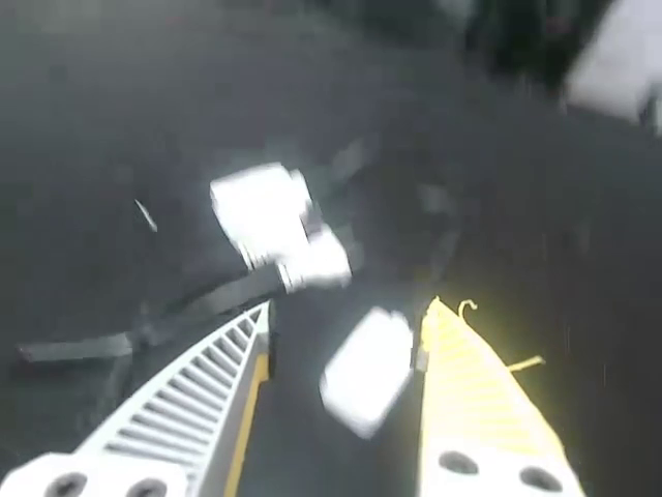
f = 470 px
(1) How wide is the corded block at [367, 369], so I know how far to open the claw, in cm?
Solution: 3.8 centimetres
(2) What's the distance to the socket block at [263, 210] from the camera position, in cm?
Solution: 29.4 centimetres
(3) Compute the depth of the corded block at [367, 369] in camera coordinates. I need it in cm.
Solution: 24.3 centimetres
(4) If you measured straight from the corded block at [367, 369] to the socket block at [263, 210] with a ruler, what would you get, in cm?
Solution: 11.6 centimetres
